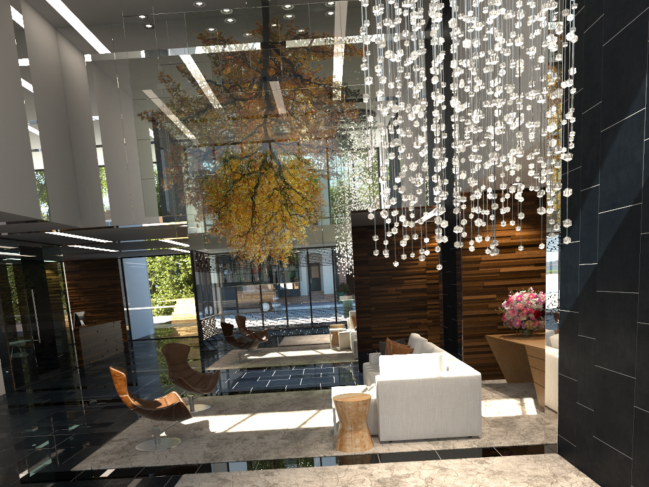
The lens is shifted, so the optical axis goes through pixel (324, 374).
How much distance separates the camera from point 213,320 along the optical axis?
964cm

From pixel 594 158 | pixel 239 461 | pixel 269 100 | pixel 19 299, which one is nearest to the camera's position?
pixel 594 158

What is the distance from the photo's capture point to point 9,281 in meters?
10.2

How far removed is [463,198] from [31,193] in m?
6.64

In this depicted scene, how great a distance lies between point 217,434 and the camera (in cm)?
630

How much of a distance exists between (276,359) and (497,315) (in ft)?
12.6

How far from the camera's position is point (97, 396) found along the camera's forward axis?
907 cm

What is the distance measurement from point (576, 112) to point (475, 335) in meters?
4.29

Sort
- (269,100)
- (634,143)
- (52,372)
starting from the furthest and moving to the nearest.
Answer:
1. (52,372)
2. (269,100)
3. (634,143)

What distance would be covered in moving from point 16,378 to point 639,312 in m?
10.3

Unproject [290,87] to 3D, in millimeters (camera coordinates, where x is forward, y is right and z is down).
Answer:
(8112, -503, -4268)

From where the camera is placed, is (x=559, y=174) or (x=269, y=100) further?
(x=269, y=100)

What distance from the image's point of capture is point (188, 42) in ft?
26.3

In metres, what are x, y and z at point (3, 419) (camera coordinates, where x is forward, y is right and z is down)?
(7.79, -4.57, 0.64)

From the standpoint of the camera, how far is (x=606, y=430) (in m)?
4.04

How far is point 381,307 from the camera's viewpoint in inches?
491

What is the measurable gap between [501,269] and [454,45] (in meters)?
5.20

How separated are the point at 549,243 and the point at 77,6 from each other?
794 centimetres

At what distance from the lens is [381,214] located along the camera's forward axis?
321cm

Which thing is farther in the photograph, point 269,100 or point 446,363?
point 269,100

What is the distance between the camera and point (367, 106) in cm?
815

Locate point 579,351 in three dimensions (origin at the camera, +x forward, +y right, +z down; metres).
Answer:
(4.40, 2.05, -0.19)

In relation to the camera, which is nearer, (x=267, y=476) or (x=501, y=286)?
(x=267, y=476)
